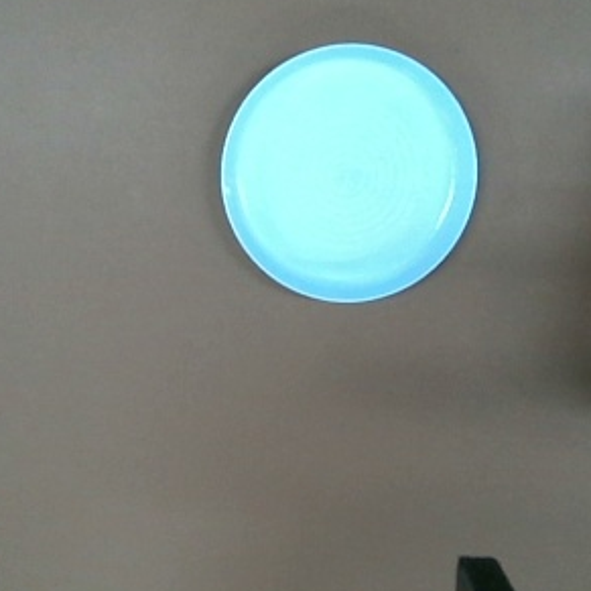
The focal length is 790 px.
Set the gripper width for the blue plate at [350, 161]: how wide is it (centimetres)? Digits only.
18.8
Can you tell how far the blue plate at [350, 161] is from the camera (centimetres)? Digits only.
58.2
